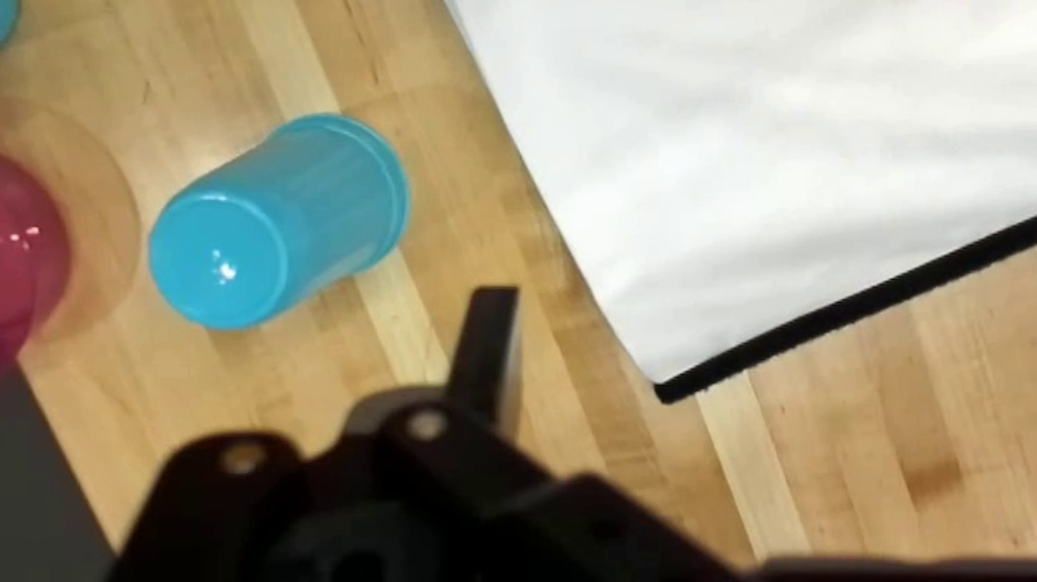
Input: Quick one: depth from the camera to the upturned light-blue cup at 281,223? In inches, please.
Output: ~13.6 inches
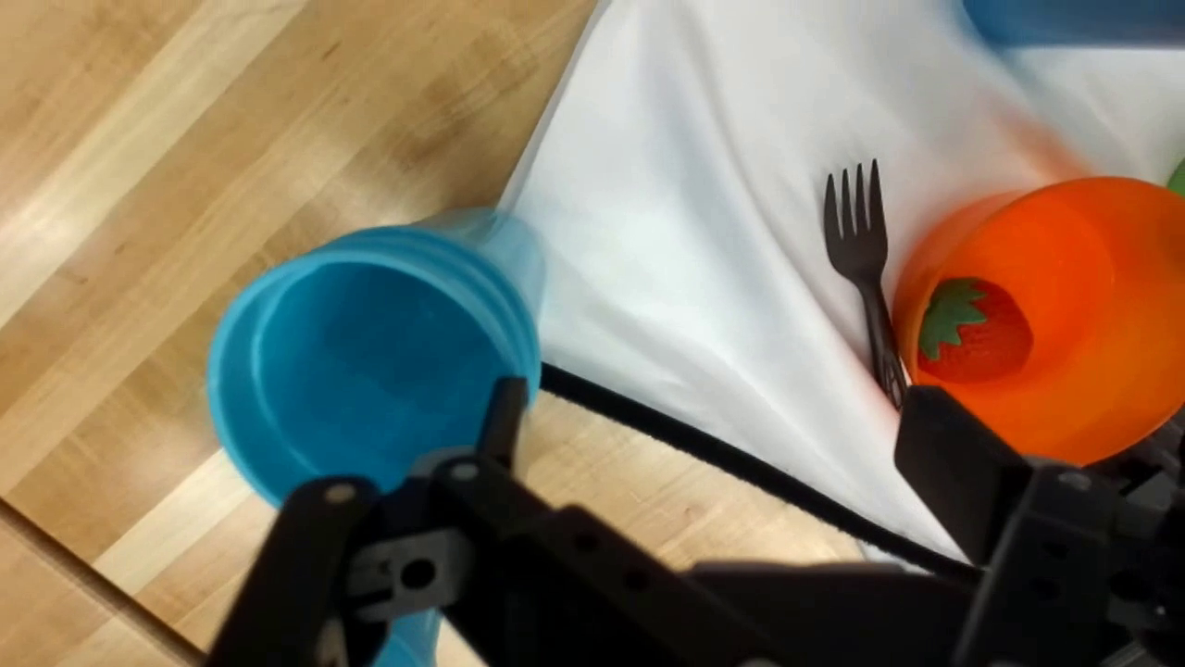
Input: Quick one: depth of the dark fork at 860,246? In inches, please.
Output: ~11.6 inches
